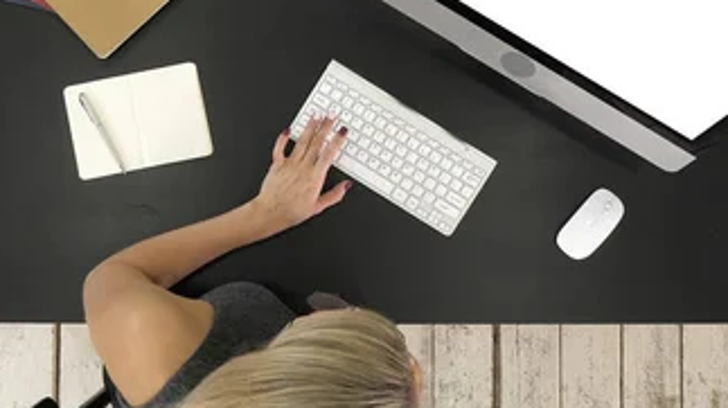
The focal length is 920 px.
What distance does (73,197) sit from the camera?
1212 mm

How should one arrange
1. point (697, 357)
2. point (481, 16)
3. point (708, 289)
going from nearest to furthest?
point (481, 16)
point (708, 289)
point (697, 357)

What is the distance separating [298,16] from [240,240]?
0.31 metres

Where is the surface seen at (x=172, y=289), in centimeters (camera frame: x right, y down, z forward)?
(-26, 11, 123)

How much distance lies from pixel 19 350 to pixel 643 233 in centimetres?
132

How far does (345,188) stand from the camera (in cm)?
123

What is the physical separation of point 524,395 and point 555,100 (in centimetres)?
96

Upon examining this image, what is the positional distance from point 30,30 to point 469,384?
47.8 inches

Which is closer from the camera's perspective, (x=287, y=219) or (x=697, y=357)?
(x=287, y=219)

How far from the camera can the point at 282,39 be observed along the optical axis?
124cm

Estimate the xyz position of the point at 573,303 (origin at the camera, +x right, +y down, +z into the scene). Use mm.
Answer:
(278, 132, 1273)

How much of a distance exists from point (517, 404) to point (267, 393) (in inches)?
45.5

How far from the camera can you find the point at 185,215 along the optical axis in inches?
48.4

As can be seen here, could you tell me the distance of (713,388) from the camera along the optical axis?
6.79 ft

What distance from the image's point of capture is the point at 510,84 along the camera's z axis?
126cm

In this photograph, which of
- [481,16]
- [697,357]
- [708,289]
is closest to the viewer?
[481,16]

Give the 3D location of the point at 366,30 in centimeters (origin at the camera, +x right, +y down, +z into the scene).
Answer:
(0, -24, 125)

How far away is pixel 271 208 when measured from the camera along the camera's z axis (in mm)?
1195

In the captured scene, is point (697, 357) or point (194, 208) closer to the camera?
point (194, 208)

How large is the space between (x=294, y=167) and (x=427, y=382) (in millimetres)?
941

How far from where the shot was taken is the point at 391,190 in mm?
1242

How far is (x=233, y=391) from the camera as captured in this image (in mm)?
984
